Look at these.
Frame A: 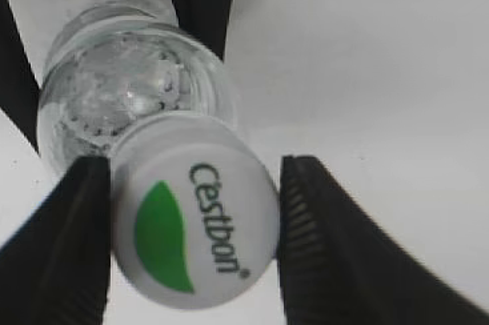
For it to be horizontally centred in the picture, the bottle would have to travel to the right.
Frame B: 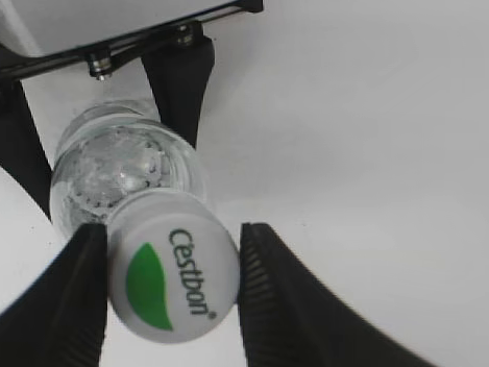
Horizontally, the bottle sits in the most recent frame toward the left.
